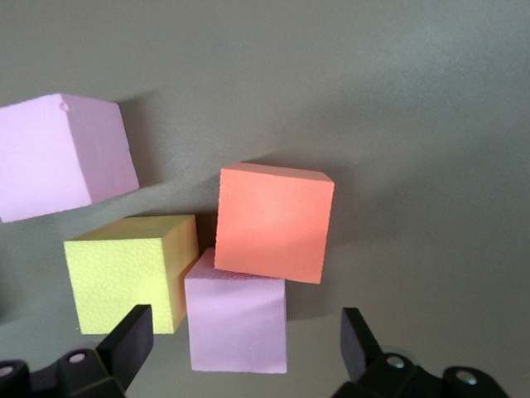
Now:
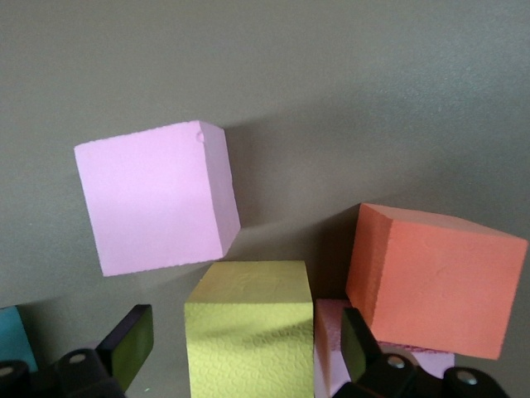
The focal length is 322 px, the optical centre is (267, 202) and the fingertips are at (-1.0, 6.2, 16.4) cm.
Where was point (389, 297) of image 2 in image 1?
[226, 233]
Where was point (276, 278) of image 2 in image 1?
[155, 225]
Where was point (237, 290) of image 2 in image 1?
[114, 233]
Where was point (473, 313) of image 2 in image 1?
[295, 244]
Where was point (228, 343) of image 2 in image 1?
[101, 273]
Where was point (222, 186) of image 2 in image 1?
[104, 149]
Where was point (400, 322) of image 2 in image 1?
[236, 253]
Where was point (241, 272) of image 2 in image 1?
[134, 222]
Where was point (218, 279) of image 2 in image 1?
[110, 227]
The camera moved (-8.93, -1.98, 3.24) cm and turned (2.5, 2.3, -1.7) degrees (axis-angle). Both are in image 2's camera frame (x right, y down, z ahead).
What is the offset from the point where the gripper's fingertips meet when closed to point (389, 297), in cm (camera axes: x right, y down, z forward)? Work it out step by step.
Same point in image 1: (226, 233)
Lens distortion: small
With the camera's turn undone = (226, 233) rotated by (-2.5, -2.3, 1.7) degrees = (211, 246)
Parallax in x = 211 − 389 = -178 px
Pixels from centre = 211 − 267 = -56 px
Depth = (focal length × move right − pixels from centre × move ahead) / parallax = (322 × (-8.93) − (-56) × 3.24) / (-178) = (-2875.46 − (-181.44)) / (-178) = -2694.02 / (-178) = 15.1 cm
Right of the camera = (x − centre x) × depth / focal length = (389 − 267) × 15.1 / 322 = 5.7 cm
Down from the camera = (y − centre y) × depth / focal length = (297 − 202) × 15.1 / 322 = 4.5 cm
Offset = (right, down, depth) − fingertips = (5.7, 4.5, 15.1) − (-1.0, 6.2, 16.4) = (6.7, -1.7, -1.3) cm
Between the fingers? no
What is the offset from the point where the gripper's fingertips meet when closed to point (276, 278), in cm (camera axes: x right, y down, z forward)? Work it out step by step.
Same point in image 1: (155, 225)
Lens distortion: small
With the camera's turn undone = (155, 225) rotated by (-2.5, -2.3, 1.7) degrees = (139, 236)
Parallax in x = 139 − 276 = -137 px
Pixels from centre = 139 − 267 = -128 px
Depth = (focal length × move right − pixels from centre × move ahead) / parallax = (322 × (-8.93) − (-128) × 3.24) / (-137) = (-2875.46 − (-414.72)) / (-137) = -2460.74 / (-137) = 18.0 cm
Right of the camera = (x − centre x) × depth / focal length = (276 − 267) × 18.0 / 322 = 0.5 cm
Down from the camera = (y − centre y) × depth / focal length = (278 − 202) × 18.0 / 322 = 4.2 cm
Offset = (right, down, depth) − fingertips = (0.5, 4.2, 18.0) − (-1.0, 6.2, 16.4) = (1.5, -2.0, 1.6) cm
Between the fingers? no
